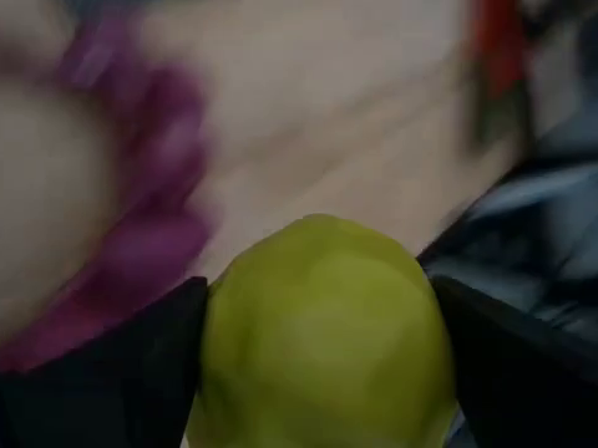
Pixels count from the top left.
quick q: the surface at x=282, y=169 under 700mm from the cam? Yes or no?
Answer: Yes.
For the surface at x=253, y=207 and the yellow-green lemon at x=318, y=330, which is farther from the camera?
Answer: The surface at x=253, y=207.
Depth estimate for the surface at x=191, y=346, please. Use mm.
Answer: 86mm.
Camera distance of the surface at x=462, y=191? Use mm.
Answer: 528mm.
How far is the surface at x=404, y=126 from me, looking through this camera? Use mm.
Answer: 441mm.
